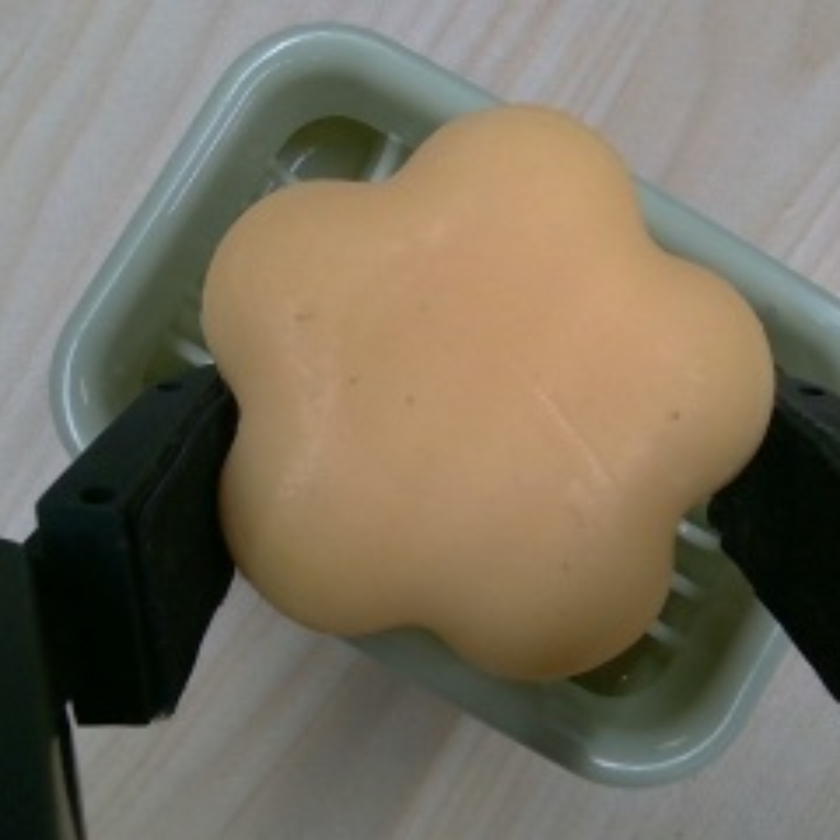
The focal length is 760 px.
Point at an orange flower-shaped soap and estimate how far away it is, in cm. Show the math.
Position in the image: (498, 372)
Endpoints: (279, 194), (652, 617)
Span in the image = √((652 - 279)² + (617 - 194)²) = 564 px
Physical span ≈ 6.0 cm
Distance from the camera = focal length × physical span / span in the image = 760 × 6.0 / 564 = 8.1 cm
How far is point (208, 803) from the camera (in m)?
0.144
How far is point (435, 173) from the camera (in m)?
0.082
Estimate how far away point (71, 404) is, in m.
0.117
